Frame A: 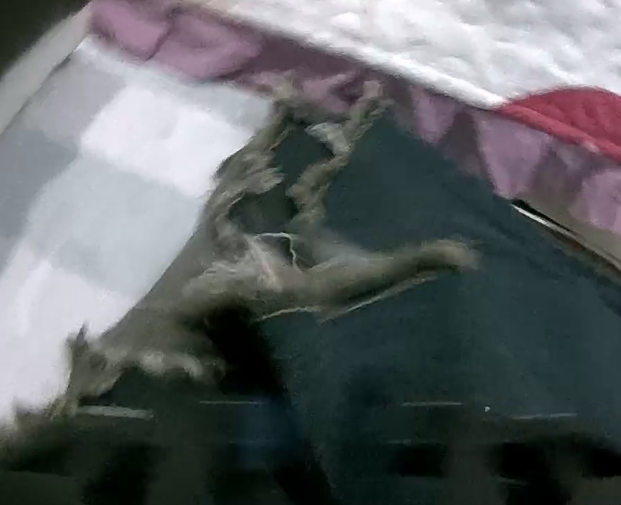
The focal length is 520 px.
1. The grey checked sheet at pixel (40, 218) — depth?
17.9 cm
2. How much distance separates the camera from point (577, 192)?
30.1 cm
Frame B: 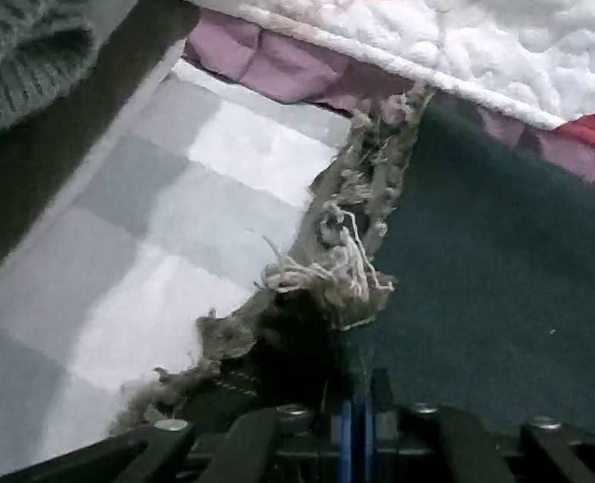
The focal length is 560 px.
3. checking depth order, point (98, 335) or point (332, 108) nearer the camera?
point (98, 335)
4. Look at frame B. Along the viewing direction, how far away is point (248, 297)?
23.0 cm
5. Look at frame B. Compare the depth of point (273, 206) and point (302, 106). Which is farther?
point (302, 106)
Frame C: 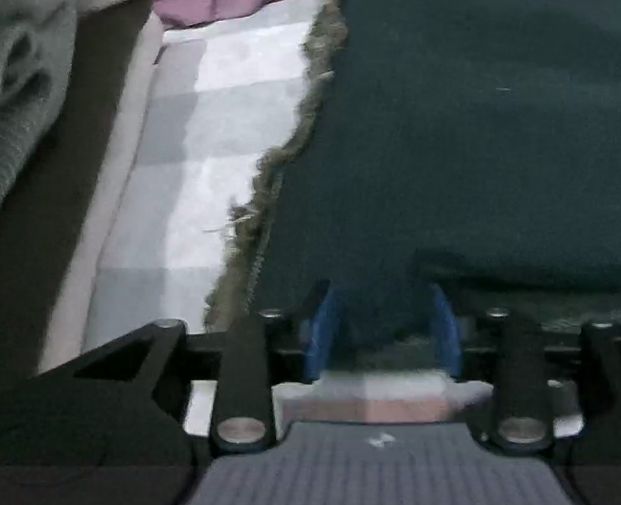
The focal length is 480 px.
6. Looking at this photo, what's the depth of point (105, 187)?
24.4 cm
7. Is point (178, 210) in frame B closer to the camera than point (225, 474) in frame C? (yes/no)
no
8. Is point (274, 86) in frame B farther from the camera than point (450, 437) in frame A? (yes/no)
yes
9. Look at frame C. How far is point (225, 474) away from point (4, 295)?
15.2 cm
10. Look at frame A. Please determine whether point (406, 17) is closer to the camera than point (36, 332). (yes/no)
no
